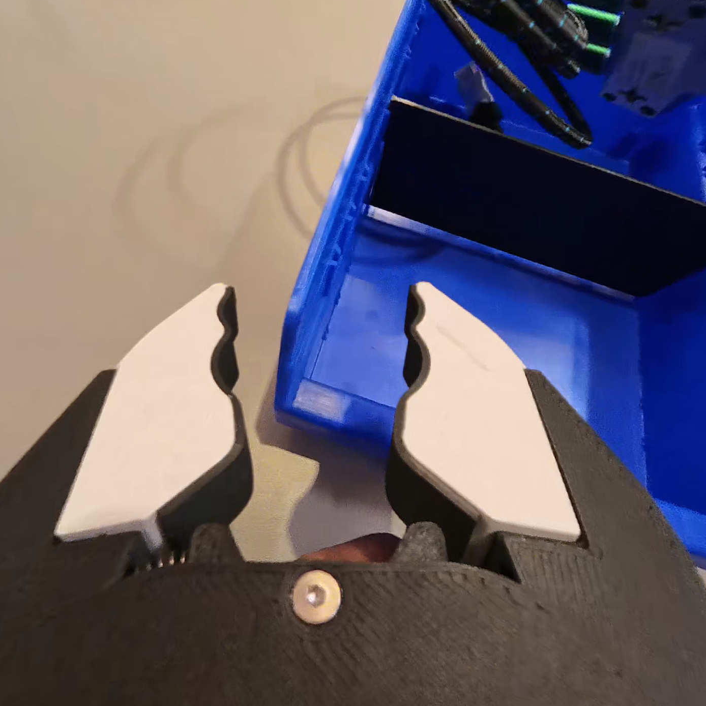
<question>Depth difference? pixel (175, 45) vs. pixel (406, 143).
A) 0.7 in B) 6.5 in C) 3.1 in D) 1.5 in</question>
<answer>C)</answer>
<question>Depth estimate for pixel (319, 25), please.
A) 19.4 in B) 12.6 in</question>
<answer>B)</answer>
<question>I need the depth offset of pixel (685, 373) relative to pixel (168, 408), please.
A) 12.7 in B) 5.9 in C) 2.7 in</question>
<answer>B)</answer>
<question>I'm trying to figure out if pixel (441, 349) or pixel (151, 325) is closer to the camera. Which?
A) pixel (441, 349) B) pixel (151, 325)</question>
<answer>A)</answer>
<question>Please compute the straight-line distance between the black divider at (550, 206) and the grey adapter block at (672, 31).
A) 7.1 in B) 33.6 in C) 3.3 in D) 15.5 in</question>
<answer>C)</answer>
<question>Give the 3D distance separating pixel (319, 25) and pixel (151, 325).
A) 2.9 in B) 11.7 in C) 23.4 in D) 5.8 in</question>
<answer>B)</answer>
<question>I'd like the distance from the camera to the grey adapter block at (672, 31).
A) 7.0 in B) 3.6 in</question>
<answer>A)</answer>
